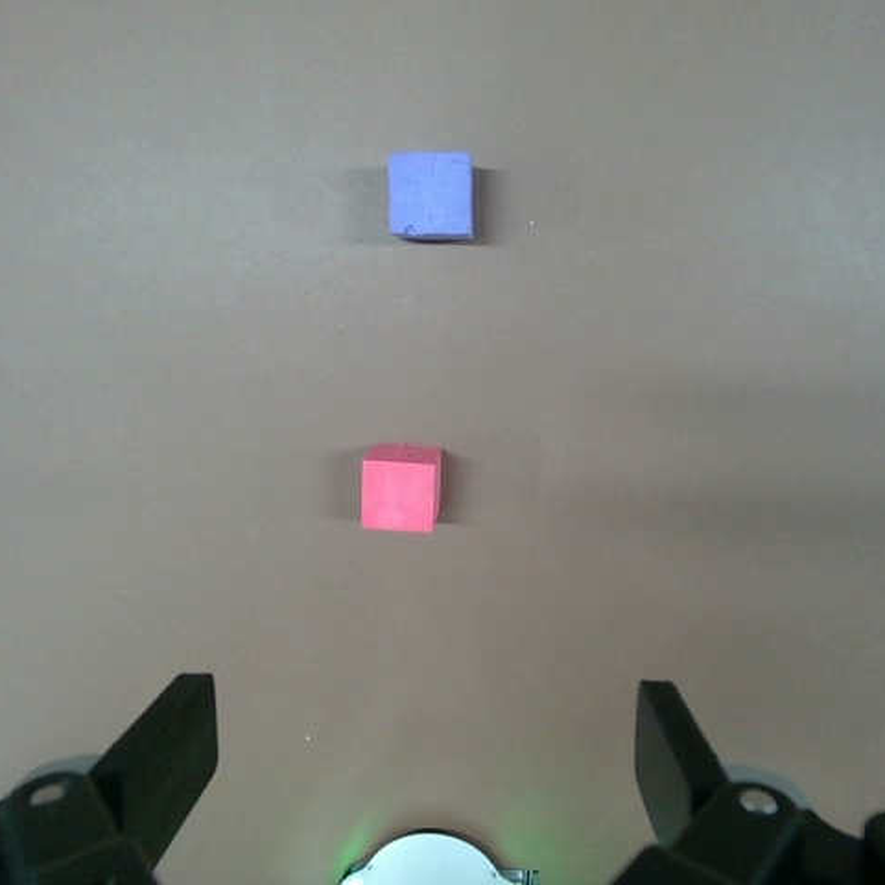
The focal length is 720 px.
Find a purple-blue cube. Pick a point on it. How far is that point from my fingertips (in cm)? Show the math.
Where the fingertips would meet: at (427, 720), depth ~ 16.4 cm
Purple-blue cube: at (432, 207), depth ~ 53.4 cm
Forward = object depth - fingertip depth = 53.4 - 16.4 = 37.0 cm
Right of the fingertips ~ -2.0 cm
Down from the fingertips ~ -24.4 cm
Total distance = sqrt(forward**2 + right**2 + down**2) = sqrt(37.0**2 + (-2.0)**2 + (-24.4)**2) = 44.4 cm
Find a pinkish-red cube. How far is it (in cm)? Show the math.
Position in the image: (402, 474)
Edge pixels: (363, 486), (440, 490)
Apparent size = sqrt((440 - 363)**2 + (490 - 486)**2) = 77 px
True size ~ 6.3 cm
Depth = focal length * true size / apparent size = 720 * 6.3 / 77 = 58.9 cm
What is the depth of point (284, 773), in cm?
71.1
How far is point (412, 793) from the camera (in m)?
0.711
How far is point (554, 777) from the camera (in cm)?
70.1
